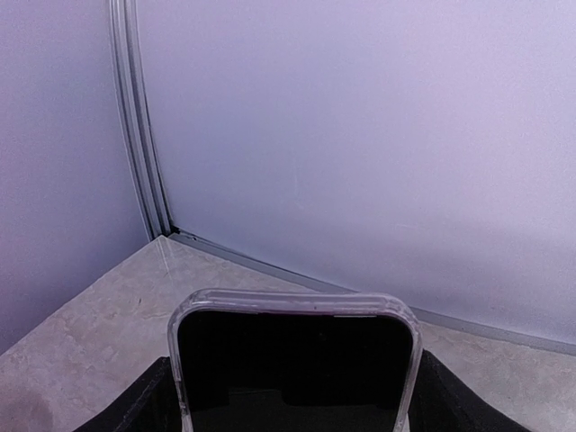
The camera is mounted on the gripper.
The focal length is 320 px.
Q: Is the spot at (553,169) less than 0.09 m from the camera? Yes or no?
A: No
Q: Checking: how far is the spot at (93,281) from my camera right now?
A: 40.9 cm
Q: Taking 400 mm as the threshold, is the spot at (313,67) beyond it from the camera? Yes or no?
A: No
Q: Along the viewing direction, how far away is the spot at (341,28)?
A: 24.3 cm
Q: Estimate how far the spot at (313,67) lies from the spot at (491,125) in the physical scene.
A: 16.7 cm
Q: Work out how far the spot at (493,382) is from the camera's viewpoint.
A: 22.4 cm
